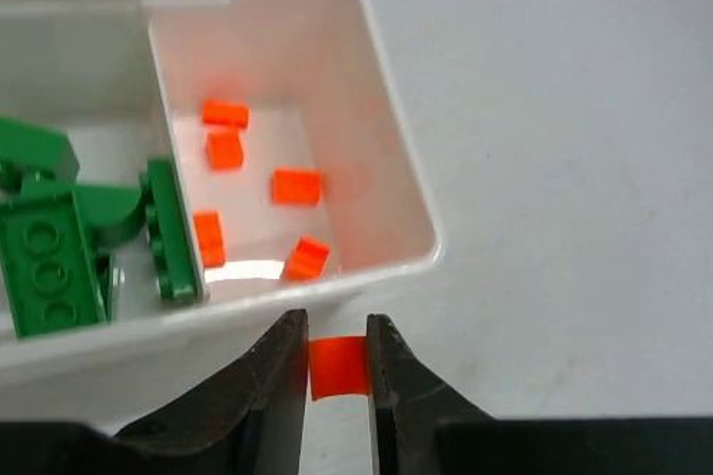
If a tool must reach the orange brick at column 297, row 185 from the side not facing the green brick at column 45, row 252, is that left or right, from the camera's view?
right
Looking at this photo, which side of the orange brick at column 297, row 185 holds the green brick at column 45, row 252, left or right?
left
